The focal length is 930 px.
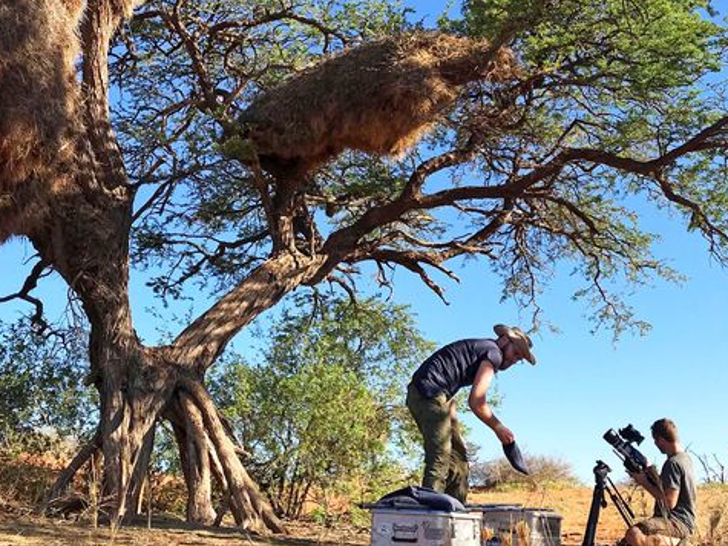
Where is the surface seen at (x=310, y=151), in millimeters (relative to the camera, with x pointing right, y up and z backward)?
(-666, 1515, -11603)

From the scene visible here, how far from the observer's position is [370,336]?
15471 mm

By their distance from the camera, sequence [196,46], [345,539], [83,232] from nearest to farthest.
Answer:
[345,539] → [83,232] → [196,46]

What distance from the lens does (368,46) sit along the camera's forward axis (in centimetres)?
1155

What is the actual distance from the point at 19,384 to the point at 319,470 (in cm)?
433

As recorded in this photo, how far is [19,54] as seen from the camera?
824 cm

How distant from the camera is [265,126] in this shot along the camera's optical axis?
11666 mm

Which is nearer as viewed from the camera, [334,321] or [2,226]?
[2,226]

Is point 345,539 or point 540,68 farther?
point 540,68

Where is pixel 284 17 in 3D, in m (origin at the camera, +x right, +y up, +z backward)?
(-1.17, 3.75, -13.73)

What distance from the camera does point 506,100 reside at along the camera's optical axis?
1156 cm

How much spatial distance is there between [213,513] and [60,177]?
418 centimetres

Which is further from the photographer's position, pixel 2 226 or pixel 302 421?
pixel 302 421

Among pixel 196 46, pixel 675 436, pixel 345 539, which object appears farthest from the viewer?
pixel 196 46

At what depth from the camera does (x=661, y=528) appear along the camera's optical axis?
7.42 metres

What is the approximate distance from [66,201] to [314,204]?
12.6 feet

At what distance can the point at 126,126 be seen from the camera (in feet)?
44.2

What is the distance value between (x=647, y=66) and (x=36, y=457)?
9402 millimetres

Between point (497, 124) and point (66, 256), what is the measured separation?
5529 millimetres

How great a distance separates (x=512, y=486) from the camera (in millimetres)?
23313

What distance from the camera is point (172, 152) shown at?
482 inches

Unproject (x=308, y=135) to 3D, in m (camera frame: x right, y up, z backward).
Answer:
(-0.67, 1.68, -11.41)

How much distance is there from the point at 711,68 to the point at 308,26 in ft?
19.6
